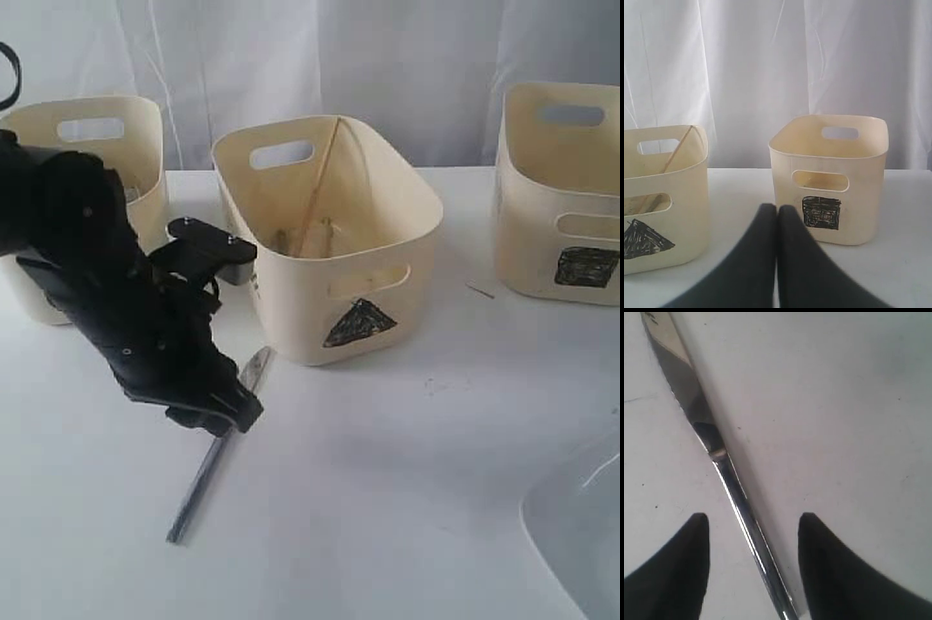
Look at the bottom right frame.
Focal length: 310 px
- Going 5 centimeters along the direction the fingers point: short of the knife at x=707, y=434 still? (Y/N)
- Y
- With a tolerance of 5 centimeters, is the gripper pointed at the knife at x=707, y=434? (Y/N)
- Y
